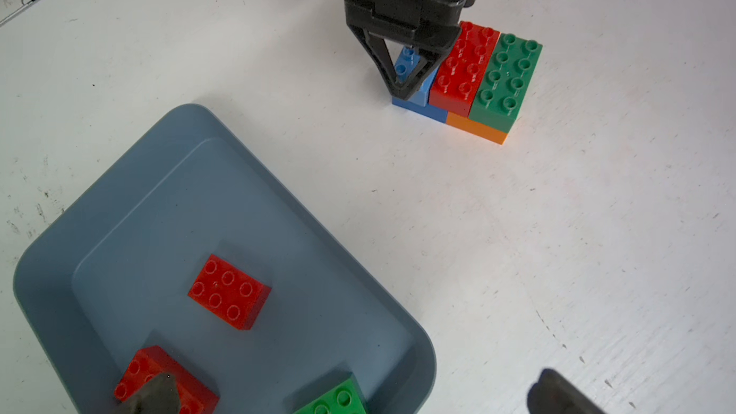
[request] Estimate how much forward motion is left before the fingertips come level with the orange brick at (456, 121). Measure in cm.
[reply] 21.4 cm along the approach axis.
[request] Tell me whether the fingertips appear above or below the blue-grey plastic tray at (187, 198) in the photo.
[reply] In the photo, the fingertips are below the blue-grey plastic tray at (187, 198).
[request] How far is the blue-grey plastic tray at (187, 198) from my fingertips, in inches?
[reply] Around 10.2 in to the blue-grey plastic tray at (187, 198).
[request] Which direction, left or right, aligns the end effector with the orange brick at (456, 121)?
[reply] Right, as far as I can tell.
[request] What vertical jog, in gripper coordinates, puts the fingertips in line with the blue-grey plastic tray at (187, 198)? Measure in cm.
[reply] The gripper's vertical error to the blue-grey plastic tray at (187, 198), expressed in its own frame, is 6.0 cm down.
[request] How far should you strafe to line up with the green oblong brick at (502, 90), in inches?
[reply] About 4.1 in to the right.
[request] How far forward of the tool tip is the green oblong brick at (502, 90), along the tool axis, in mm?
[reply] The green oblong brick at (502, 90): 196 mm.
